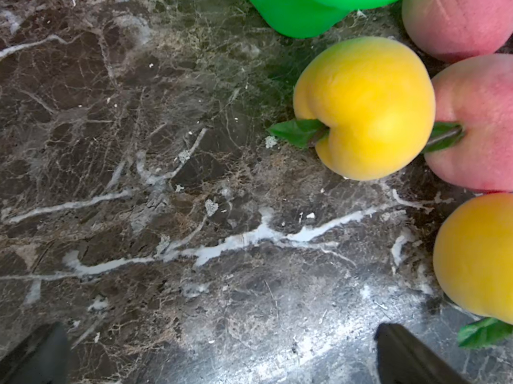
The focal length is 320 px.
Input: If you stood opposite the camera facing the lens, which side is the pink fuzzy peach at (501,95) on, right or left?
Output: Left.
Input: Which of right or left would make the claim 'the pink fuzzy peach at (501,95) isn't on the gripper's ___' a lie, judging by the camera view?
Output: Right.
